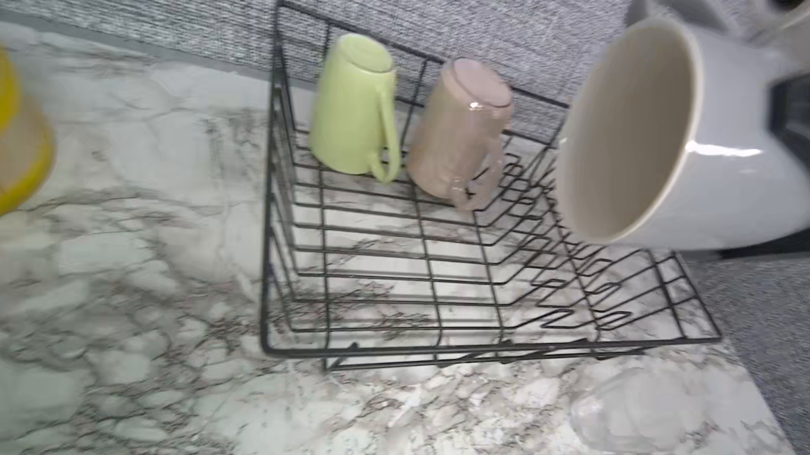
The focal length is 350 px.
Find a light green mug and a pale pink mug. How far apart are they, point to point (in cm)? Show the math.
Light green mug: at (353, 127), depth ≈ 34.1 cm
Pale pink mug: at (467, 108), depth ≈ 33.7 cm
Difference across the image ≈ 11.3 cm
Depth difference = 34.1 - 33.7 = 0.4 cm
Total distance = √(difference across the image² + depth difference²) = √(11.3² + 0.4²) = 11.3 cm
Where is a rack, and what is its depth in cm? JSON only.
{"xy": [398, 281], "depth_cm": 36.9}
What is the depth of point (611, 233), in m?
0.133
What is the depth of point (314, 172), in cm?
39.1
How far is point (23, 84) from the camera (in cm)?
30.8
